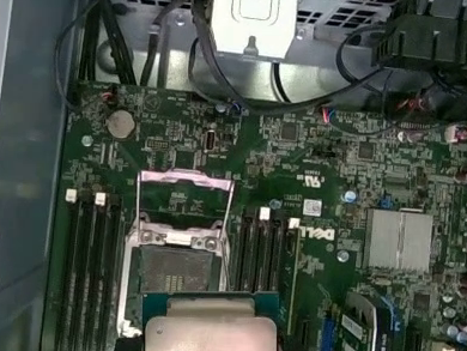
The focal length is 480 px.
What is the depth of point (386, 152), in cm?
35.0
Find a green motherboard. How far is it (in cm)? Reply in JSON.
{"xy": [346, 223], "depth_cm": 34.7}
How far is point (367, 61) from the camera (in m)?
0.37
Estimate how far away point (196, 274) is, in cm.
34.2
